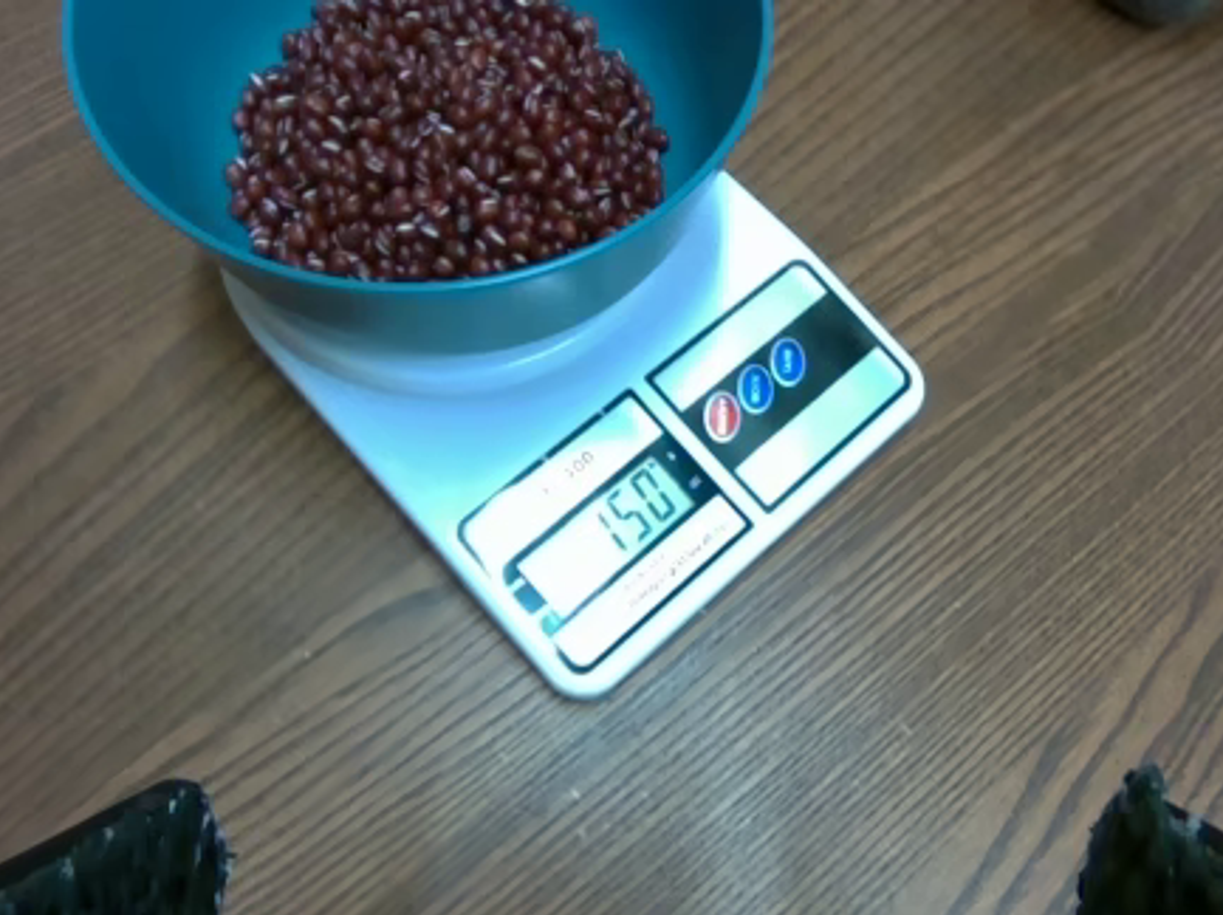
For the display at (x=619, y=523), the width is 21mm.
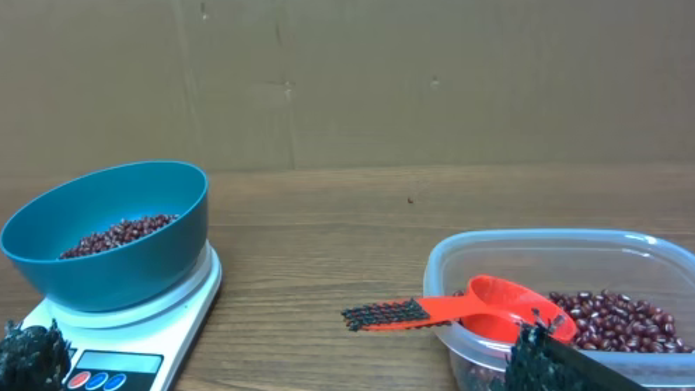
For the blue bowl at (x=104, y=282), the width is 138mm.
